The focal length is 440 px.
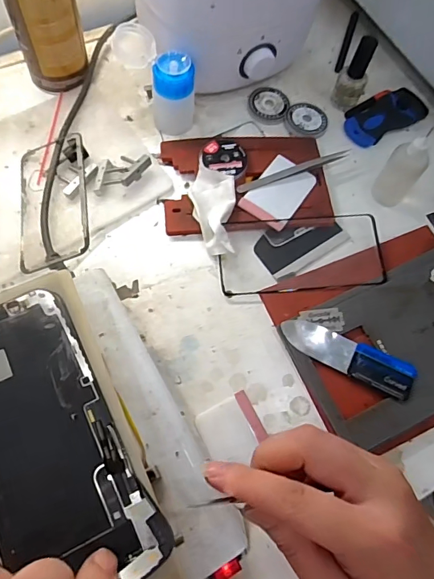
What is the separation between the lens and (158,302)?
1.330 ft

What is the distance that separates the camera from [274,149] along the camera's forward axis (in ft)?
1.56

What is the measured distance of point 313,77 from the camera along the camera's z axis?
52.5 centimetres

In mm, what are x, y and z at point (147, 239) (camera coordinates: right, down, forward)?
(-68, -49, 430)

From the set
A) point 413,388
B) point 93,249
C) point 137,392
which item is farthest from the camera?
point 93,249

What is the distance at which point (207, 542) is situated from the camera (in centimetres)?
26.3

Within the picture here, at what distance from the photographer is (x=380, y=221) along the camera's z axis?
1.511 ft

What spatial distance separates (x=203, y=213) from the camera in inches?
16.87

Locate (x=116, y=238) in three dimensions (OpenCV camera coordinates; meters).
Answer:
(-0.097, -0.049, 0.427)

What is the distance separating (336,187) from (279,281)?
0.13 metres

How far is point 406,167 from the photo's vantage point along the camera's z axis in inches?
16.62

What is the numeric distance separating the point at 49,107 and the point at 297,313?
33.6 centimetres

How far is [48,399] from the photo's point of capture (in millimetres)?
219

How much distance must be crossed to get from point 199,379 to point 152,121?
285mm

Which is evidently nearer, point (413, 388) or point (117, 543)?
point (117, 543)

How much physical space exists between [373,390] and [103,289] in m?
0.24

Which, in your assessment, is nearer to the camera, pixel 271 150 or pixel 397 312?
pixel 397 312

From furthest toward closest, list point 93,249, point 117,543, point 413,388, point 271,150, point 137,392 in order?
point 271,150 > point 93,249 > point 413,388 > point 137,392 > point 117,543

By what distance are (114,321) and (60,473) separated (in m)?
0.12

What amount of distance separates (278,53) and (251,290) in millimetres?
256

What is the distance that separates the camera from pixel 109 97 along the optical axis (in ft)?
1.59

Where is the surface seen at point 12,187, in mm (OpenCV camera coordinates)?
(-198, -99, 427)

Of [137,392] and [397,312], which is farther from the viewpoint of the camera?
[397,312]
